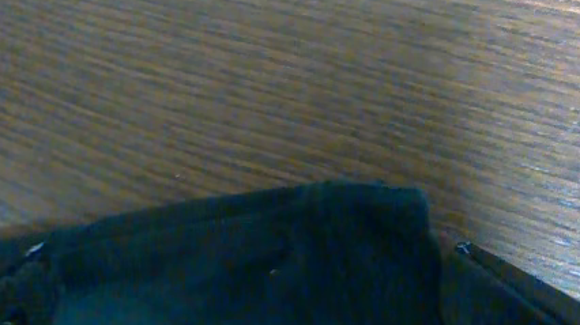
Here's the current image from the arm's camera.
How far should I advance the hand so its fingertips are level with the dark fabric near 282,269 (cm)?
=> 0.7 cm.
